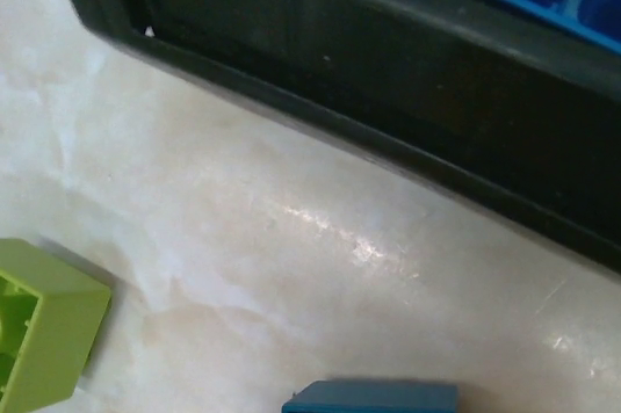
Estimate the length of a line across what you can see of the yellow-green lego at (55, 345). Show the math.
Actual size ≈ 3.5 cm
Endpoints: (55, 258), (55, 401)
Size in the image = 401 - 258 = 143 px
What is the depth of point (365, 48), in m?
0.062
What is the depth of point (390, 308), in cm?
10.3
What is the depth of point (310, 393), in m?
0.092
